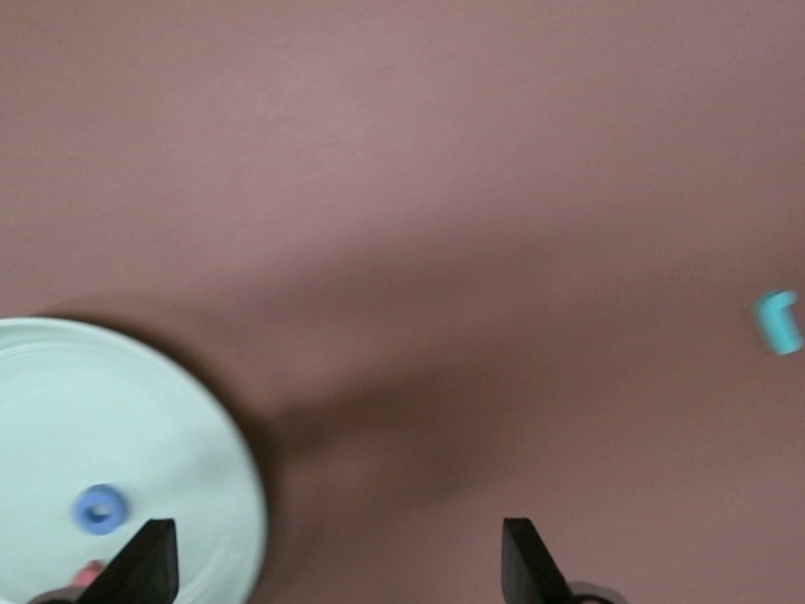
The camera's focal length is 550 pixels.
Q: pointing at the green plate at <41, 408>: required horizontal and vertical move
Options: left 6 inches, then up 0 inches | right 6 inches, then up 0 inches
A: left 6 inches, then up 0 inches
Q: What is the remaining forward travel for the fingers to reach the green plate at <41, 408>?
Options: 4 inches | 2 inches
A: 4 inches
